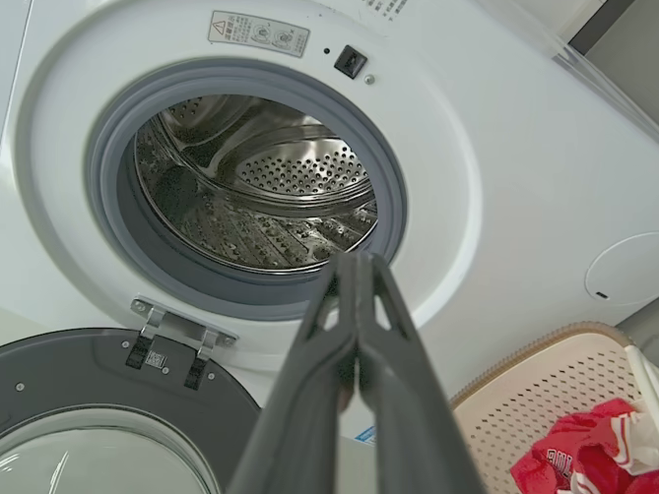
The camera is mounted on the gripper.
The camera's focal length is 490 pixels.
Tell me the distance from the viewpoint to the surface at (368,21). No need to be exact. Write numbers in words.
Three hundred eighty-five millimetres.
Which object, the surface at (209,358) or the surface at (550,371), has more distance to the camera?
The surface at (209,358).
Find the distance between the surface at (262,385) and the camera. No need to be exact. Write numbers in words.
Seven hundred twenty millimetres.
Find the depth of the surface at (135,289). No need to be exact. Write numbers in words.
Six hundred thirty-nine millimetres.
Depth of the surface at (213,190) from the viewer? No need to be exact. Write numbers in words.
Nine hundred seventy-one millimetres.
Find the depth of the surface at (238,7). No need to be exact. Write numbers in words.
Four hundred four millimetres.
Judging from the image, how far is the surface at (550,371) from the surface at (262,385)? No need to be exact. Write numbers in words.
Three hundred ninety-two millimetres.
